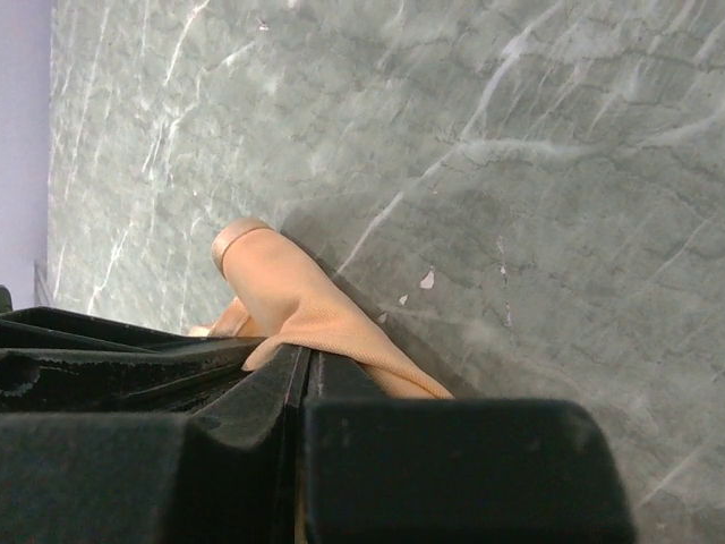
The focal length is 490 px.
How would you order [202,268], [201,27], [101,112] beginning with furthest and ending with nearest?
1. [101,112]
2. [202,268]
3. [201,27]

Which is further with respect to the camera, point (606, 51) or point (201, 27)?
point (201, 27)

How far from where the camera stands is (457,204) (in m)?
0.122

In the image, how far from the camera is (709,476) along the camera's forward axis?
90 millimetres

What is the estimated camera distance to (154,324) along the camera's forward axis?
0.281 m

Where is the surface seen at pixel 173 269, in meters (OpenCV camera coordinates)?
(-0.098, -0.001, 0.251)

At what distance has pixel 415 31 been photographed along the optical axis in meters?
0.124

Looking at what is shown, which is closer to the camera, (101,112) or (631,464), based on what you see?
(631,464)

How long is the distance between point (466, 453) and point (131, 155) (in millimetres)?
292

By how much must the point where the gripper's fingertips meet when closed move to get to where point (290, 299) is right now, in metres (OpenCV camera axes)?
(-0.008, -0.010, -0.002)

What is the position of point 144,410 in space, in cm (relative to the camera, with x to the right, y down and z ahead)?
(-5.6, 3.6, 12.3)

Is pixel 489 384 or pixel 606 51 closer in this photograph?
pixel 606 51

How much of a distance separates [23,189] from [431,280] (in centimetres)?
47.7

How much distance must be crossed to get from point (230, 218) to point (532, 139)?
133mm

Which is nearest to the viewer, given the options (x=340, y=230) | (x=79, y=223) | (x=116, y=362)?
(x=116, y=362)

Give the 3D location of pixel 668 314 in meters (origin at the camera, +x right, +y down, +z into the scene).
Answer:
(0.056, 0.008, 0.092)

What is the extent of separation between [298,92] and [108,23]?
198mm

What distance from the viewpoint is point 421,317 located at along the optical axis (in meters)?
0.134

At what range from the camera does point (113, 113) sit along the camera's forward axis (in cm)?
29.1

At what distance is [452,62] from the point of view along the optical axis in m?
0.117

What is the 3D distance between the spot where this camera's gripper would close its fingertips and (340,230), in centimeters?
3.2

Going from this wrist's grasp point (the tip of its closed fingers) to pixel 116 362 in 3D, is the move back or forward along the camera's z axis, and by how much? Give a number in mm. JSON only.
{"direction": "back", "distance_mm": 32}

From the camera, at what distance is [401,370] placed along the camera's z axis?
0.393ft

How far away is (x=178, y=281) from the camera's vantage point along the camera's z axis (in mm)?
250

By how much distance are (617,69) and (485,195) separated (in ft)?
0.117

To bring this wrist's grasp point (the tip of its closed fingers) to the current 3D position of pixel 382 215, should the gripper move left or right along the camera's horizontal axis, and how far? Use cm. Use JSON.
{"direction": "right", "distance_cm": 1.9}

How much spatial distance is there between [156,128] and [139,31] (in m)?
0.053
